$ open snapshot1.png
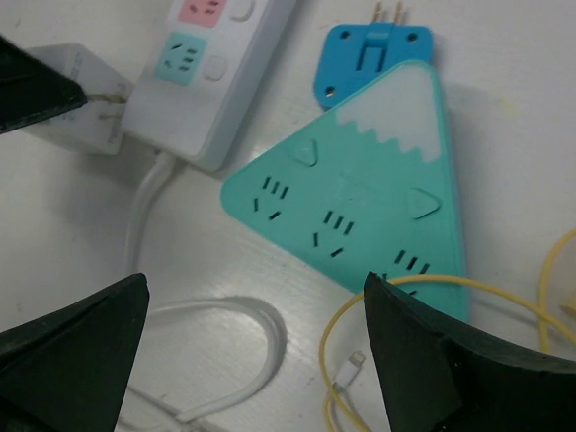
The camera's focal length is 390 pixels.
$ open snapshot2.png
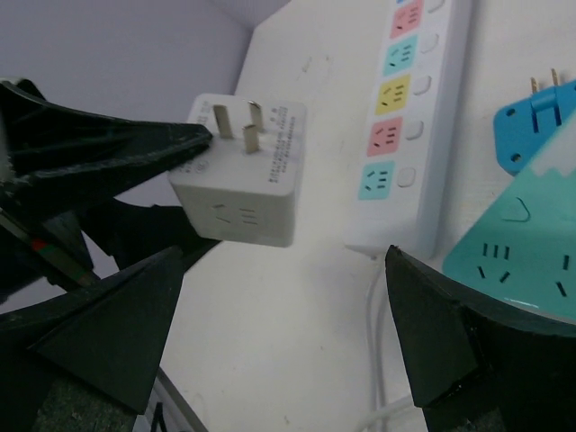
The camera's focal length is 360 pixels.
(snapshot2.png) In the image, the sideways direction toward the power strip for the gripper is right.
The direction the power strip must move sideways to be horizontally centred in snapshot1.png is right.
